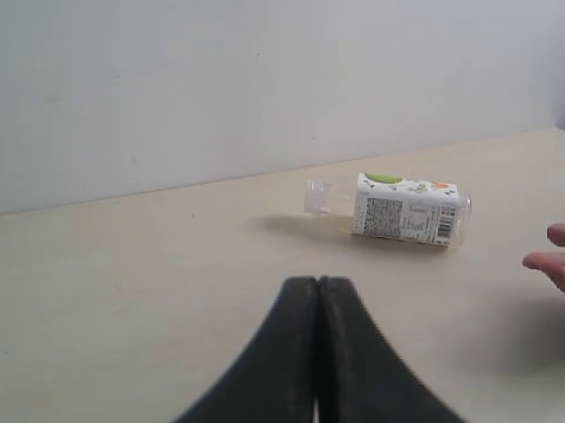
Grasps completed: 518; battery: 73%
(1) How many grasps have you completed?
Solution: 518 grasps
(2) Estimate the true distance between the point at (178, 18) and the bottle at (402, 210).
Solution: ~32.3 centimeters.
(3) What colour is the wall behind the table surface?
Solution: White
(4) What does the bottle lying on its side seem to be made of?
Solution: Clear plastic
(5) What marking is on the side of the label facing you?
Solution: Small printed text and a barcode
